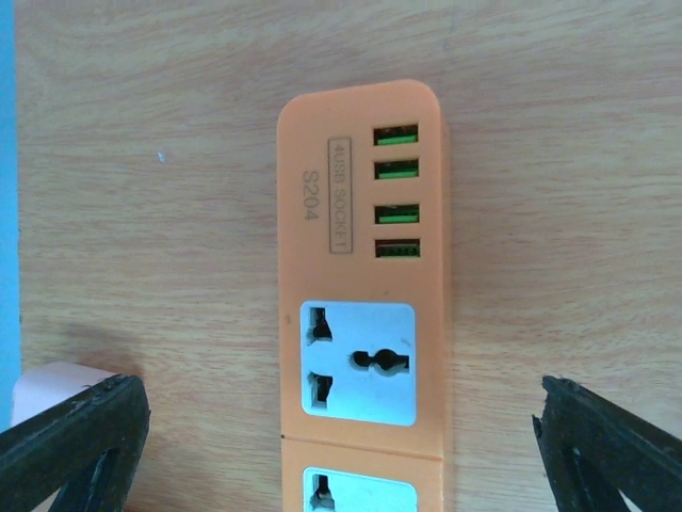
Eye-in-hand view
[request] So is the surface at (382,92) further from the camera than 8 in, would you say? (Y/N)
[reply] N
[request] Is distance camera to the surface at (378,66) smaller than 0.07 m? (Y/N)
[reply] N
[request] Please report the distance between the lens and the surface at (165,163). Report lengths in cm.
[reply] Roughly 17.8 cm.
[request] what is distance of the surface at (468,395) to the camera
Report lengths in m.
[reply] Looks like 0.140 m.
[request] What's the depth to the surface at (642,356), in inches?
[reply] Estimated at 4.9 in.
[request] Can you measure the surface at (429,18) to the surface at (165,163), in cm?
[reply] I get 11.9 cm.
